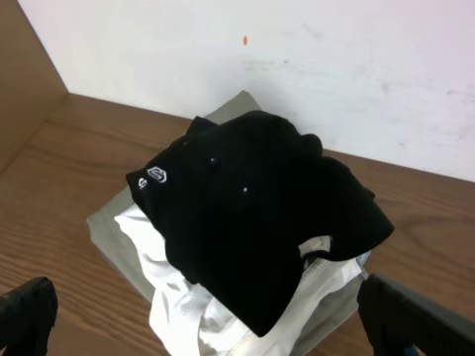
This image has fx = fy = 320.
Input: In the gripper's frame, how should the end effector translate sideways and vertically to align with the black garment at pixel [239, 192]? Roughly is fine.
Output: right by 0.03 meters, then down by 0.08 meters
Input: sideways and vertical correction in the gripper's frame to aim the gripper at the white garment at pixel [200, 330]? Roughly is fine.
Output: left by 0.01 meters, then down by 0.18 meters
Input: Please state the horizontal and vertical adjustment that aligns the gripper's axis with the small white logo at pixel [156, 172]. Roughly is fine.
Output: left by 0.05 meters, then down by 0.07 meters
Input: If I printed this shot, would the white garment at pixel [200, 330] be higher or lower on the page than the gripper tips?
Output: lower
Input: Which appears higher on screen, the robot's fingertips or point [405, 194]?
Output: point [405, 194]
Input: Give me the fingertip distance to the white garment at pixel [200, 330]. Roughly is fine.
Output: 0.22 meters
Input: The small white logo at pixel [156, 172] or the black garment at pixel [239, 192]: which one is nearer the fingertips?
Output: the black garment
